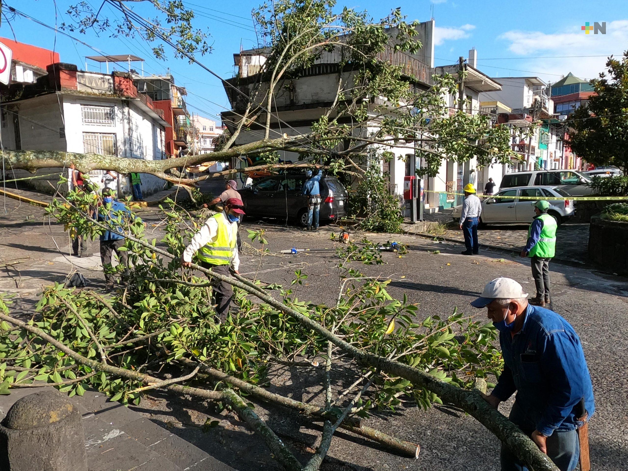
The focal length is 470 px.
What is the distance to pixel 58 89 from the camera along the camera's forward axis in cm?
1986

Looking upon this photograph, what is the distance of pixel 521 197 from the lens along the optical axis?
14695 mm

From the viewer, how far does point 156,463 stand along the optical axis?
3.17 meters

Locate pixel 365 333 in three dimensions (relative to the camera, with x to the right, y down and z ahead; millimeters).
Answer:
(509, 977, 4660)

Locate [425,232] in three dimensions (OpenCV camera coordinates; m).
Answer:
(3.59, -0.10, 15.10)

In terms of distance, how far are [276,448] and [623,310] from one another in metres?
6.12

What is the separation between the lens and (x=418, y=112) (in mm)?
12680

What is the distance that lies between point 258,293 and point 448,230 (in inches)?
501

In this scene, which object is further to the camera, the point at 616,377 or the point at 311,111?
the point at 311,111

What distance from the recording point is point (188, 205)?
18656 mm

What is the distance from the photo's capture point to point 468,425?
3.84 metres

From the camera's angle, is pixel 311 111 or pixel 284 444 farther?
pixel 311 111

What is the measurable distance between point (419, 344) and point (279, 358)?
4.44ft

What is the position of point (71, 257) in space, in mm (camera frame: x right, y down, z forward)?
(-5268, 487, 10156)

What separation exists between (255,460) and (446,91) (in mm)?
12603

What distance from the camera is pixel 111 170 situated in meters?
7.84

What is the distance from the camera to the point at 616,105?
15523mm

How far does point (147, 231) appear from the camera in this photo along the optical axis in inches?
289

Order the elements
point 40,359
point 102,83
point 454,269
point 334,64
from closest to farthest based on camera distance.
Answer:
point 40,359
point 454,269
point 334,64
point 102,83

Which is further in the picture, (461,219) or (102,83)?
(102,83)

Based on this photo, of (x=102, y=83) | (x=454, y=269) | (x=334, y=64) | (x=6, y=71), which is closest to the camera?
(x=6, y=71)

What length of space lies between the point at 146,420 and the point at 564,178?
18421 millimetres

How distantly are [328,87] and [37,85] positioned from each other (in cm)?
1299
